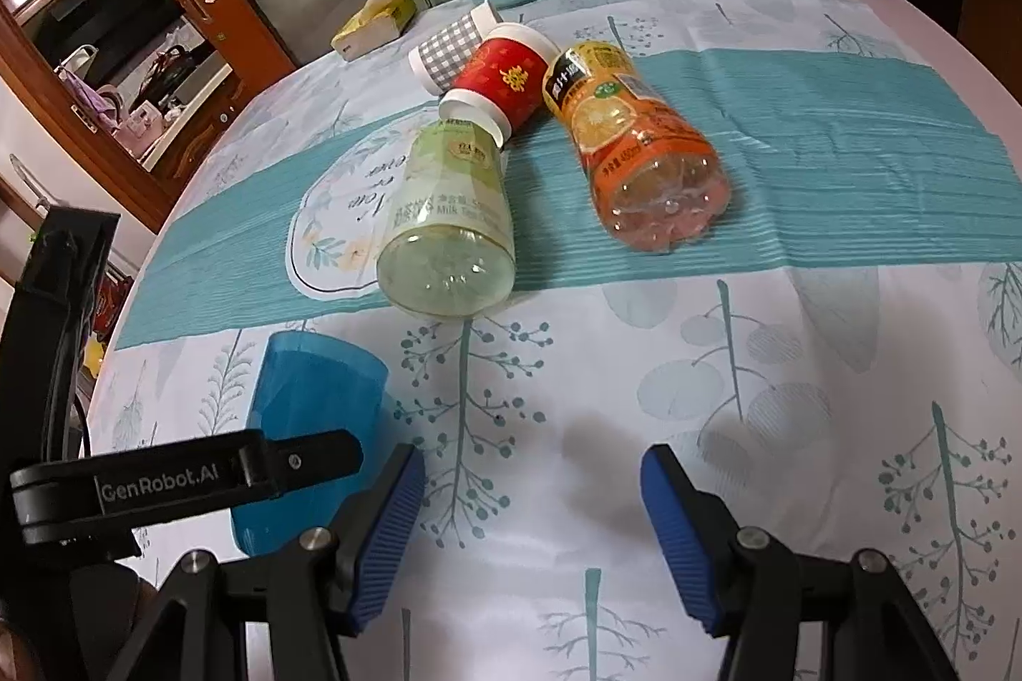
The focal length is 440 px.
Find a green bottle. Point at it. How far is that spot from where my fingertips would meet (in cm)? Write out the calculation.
Where the fingertips would meet: at (536, 458), depth ≈ 12.9 cm
Green bottle: at (445, 260), depth ≈ 19.0 cm
Forward = object depth - fingertip depth = 19.0 - 12.9 = 6.1 cm
Right of the fingertips ≈ -4.0 cm
Down from the fingertips ≈ -7.1 cm
Total distance = √(forward² + right² + down²) = √(6.1² + (-4.0)² + (-7.1)²) = 10.2 cm
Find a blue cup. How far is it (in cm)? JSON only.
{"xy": [318, 382], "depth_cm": 16.2}
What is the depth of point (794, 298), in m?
0.177
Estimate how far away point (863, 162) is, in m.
0.196
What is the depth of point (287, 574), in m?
0.062
